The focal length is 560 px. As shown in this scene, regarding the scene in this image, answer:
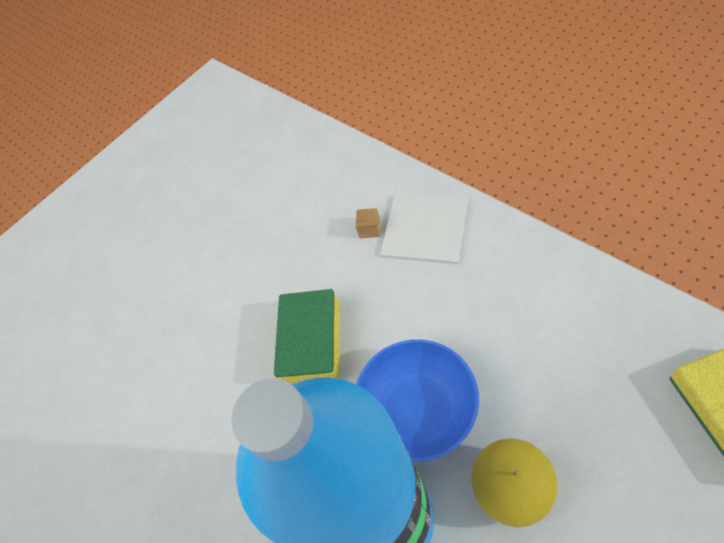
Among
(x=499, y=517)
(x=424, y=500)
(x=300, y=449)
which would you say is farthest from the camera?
(x=499, y=517)

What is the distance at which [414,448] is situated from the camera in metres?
0.50

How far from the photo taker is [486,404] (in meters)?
0.52

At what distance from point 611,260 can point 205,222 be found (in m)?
0.47

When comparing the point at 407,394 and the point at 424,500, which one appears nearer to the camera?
the point at 424,500

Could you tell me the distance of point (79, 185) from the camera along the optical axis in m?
0.78

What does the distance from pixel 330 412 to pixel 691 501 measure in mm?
362

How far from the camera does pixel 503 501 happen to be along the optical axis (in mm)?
424

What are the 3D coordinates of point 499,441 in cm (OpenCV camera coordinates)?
(11.2, 13.9, 45.8)

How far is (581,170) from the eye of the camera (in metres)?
1.67

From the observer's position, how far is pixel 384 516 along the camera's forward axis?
277mm

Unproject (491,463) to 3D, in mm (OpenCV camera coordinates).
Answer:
(102, 151, 438)

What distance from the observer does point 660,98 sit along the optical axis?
1.75m

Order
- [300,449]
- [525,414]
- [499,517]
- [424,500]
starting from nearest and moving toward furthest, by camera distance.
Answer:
[300,449], [424,500], [499,517], [525,414]

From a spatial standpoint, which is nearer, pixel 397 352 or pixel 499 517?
pixel 499 517

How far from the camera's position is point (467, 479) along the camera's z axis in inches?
19.28

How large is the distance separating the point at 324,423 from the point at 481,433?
11.82 inches

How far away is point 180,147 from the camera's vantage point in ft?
2.56

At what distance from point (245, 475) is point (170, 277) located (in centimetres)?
44.4

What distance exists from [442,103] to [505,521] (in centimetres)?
167.7

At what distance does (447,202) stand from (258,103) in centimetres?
33.3

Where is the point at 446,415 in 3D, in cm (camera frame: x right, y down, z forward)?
(7.8, 13.4, 51.7)
